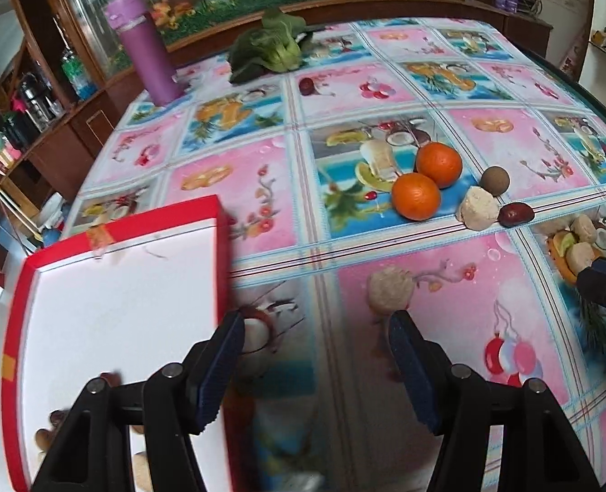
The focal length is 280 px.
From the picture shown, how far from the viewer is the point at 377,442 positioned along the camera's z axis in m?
0.11

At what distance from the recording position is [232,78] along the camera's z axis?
0.34 m

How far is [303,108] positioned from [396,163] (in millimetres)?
133

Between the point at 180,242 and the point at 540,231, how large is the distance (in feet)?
0.89

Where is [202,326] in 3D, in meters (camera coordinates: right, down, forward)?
(-0.063, 0.049, 0.160)

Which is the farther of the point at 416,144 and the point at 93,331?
the point at 416,144

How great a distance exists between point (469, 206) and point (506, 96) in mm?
237

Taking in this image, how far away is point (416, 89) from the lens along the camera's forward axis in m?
0.27

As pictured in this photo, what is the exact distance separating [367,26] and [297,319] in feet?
1.75

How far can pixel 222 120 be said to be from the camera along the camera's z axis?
0.986 ft

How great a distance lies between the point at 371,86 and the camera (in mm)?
282

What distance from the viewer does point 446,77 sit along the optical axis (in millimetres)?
279

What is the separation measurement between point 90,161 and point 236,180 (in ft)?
4.53

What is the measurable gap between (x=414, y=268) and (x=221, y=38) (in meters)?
1.24

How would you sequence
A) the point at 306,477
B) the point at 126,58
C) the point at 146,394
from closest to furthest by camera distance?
1. the point at 146,394
2. the point at 306,477
3. the point at 126,58

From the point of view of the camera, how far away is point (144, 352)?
6.05 inches

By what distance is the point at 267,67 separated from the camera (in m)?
0.34

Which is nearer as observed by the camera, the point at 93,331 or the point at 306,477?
the point at 306,477

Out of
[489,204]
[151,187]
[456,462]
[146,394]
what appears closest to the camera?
[456,462]

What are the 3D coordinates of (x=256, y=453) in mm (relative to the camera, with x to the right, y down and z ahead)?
(-26, 110, 117)

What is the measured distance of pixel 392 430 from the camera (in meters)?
0.11

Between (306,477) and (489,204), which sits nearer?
(306,477)

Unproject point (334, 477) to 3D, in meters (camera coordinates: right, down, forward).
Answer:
(0.014, 0.116, 0.103)
